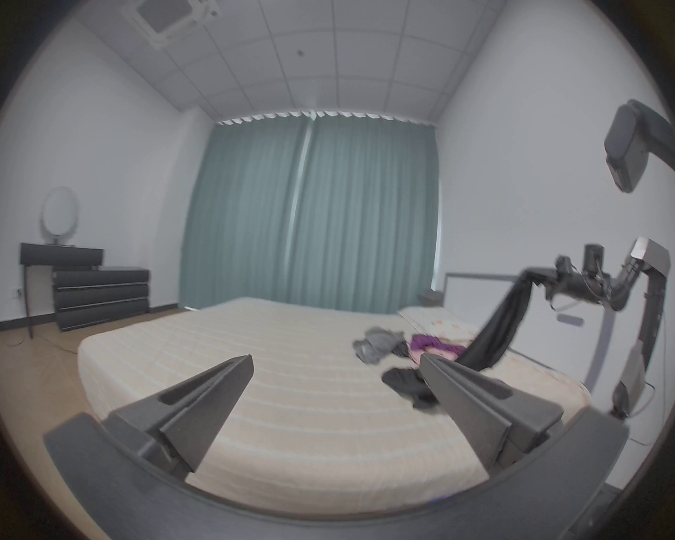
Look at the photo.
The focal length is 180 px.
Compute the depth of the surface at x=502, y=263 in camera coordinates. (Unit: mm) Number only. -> 934
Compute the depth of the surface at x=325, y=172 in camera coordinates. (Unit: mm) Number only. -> 1987
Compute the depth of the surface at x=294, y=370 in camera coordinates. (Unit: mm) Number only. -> 597
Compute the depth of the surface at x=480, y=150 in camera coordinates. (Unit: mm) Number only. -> 1100
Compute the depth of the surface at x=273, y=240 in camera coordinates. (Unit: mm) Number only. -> 2007
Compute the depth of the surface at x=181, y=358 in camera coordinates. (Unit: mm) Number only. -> 490
